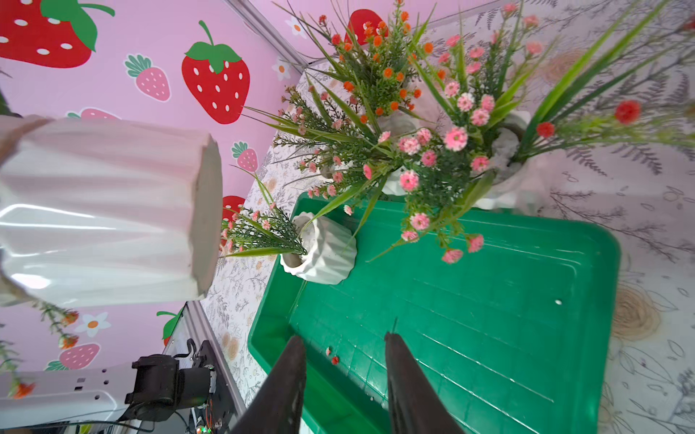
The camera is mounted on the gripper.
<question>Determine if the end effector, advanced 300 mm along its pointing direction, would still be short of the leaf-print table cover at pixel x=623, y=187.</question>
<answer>No</answer>
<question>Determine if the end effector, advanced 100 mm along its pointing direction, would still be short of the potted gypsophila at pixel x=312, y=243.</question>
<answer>Yes</answer>
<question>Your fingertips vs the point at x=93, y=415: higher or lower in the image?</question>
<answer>Higher</answer>
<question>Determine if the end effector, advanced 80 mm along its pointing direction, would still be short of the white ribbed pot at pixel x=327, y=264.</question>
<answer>Yes</answer>
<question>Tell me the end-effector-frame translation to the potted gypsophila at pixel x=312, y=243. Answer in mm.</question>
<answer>47 left, 105 down, 233 forward</answer>
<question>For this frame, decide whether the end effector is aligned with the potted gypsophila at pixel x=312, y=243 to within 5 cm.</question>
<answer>No</answer>
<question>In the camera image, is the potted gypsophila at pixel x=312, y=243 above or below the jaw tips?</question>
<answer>Above</answer>
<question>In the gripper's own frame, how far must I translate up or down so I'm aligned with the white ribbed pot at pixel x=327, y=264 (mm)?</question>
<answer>120 down</answer>
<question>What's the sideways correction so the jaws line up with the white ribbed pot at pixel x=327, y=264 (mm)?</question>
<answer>25 left</answer>
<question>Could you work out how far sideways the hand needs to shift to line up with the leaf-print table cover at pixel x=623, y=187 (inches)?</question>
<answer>9 right</answer>
